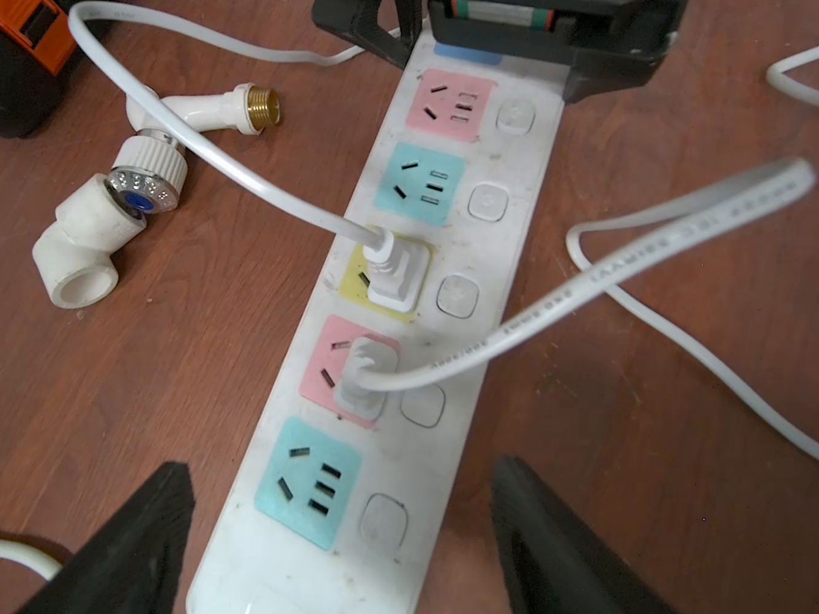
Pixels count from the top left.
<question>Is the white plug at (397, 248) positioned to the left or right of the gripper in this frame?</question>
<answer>Right</answer>
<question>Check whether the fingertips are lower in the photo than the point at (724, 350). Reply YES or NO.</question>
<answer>YES</answer>
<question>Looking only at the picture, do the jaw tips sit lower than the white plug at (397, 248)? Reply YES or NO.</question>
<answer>YES</answer>
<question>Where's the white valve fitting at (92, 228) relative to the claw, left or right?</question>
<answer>Left</answer>
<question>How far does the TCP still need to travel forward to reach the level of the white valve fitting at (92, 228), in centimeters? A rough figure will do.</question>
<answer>14 centimeters</answer>
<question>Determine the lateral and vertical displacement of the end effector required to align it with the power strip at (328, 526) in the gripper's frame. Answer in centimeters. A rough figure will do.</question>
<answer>1 centimeter to the left, 6 centimeters down</answer>
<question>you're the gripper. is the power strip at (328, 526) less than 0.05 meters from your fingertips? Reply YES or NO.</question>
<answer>NO</answer>
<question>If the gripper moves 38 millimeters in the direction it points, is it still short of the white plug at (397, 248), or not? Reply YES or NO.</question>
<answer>YES</answer>
